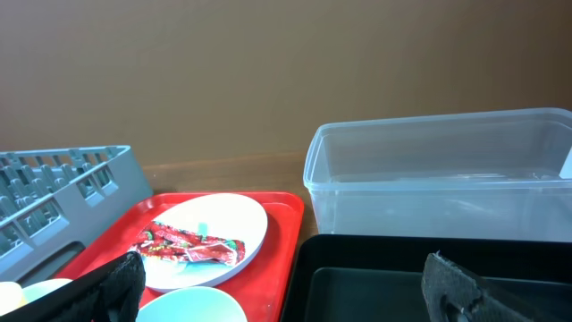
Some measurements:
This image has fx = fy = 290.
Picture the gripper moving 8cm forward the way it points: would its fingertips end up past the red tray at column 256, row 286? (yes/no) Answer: No.
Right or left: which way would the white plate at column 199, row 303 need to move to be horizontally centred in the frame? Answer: Right.
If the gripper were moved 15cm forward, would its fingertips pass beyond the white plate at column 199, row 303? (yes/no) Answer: Yes.
